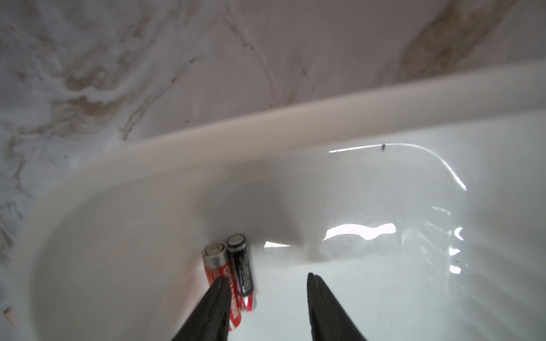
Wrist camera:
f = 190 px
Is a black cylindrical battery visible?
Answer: yes
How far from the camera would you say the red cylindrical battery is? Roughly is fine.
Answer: That's 10 centimeters.
